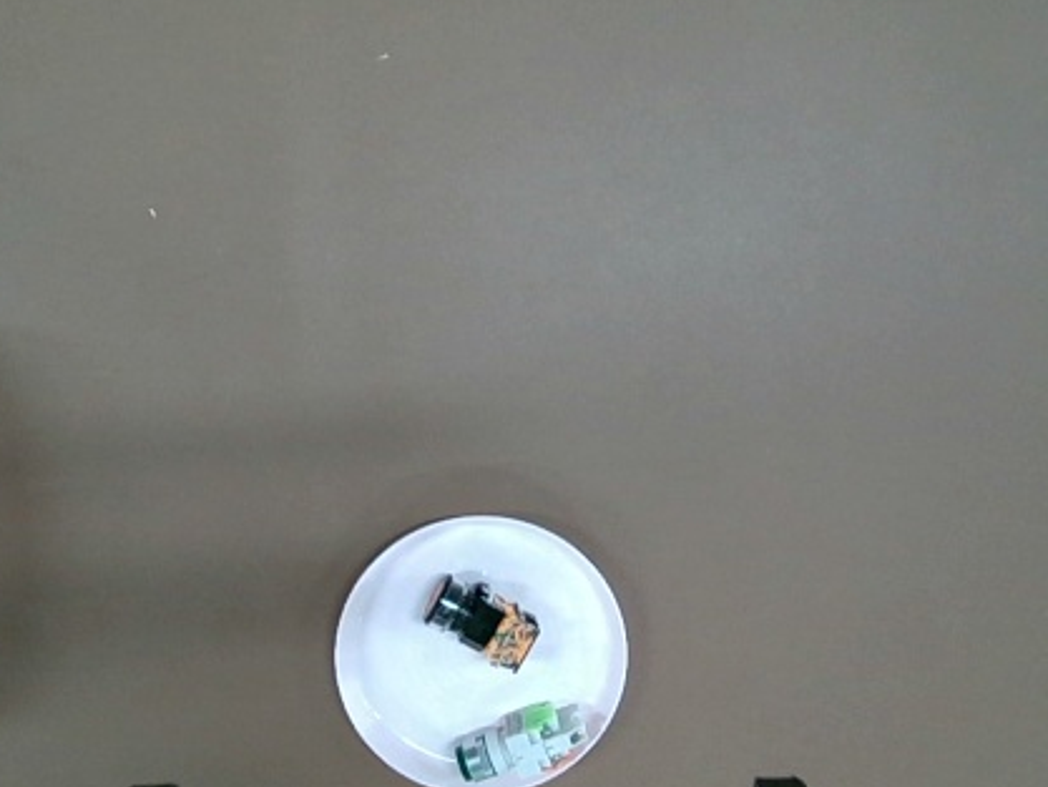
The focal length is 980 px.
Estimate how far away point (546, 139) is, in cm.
59.1
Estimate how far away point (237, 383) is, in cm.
60.4
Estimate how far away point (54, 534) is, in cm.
61.2
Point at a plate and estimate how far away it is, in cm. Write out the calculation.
Location: (415, 692)
Edges: (335, 656), (627, 656)
Size in pixels = 627 - 335 = 292 px
Real size ≈ 18.6 cm
Depth = focal length × real size / size in pixels = 980 × 18.6 / 292 = 62.4 cm
